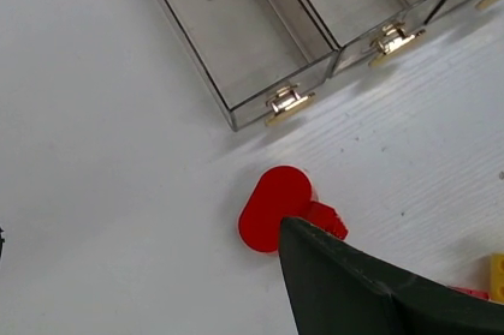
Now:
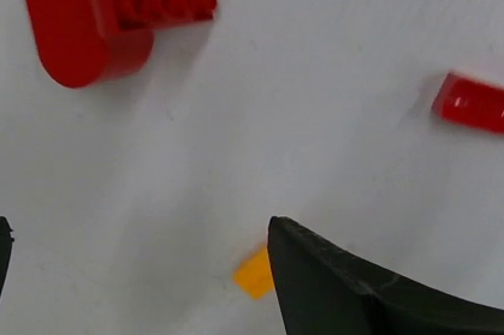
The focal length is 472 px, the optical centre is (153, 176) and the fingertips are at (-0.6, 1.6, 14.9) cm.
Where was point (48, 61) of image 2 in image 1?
[243, 227]
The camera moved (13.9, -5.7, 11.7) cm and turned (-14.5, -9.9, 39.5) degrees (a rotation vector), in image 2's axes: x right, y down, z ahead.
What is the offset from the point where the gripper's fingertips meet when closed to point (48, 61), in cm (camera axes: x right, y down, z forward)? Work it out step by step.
In image 1: (243, 227)
Lens distortion: small
Corrected for the turn = (243, 227) rotated by (14.5, 9.9, -39.5) degrees = (300, 12)
Disparity in x = 300 − 48 = 252 px
Pixels from centre = 300 − 153 = 147 px
Depth = (focal length × move right − pixels from centre × move ahead) / disparity = (472 × 13.9 − 147 × 11.7) / 252 = (6560.8 − 1719.9) / 252 = 4840.9 / 252 = 19.2 cm
Right of the camera = (x − centre x) × depth / focal length = (48 − 153) × 19.2 / 472 = -4.3 cm
Down from the camera = (y − centre y) × depth / focal length = (61 − 176) × 19.2 / 472 = -4.7 cm
Offset = (right, down, depth) − fingertips = (-4.3, -4.7, 19.2) − (-0.6, 1.6, 14.9) = (-3.7, -6.3, 4.3) cm
Between the fingers? no
